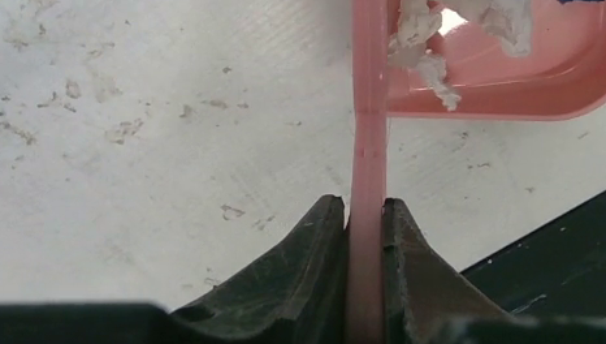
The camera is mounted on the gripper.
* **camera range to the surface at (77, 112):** 31cm
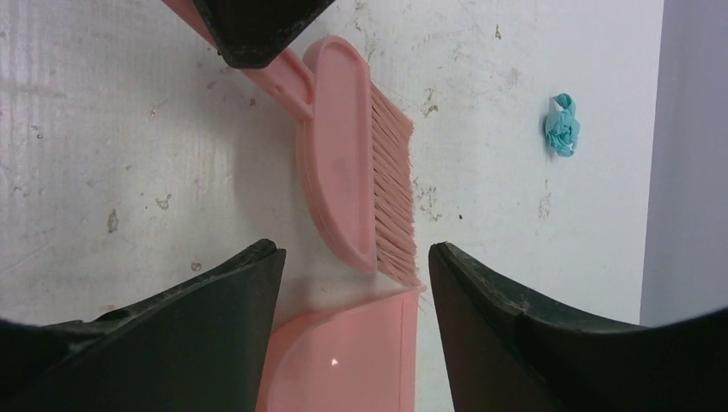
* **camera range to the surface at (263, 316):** 13cm
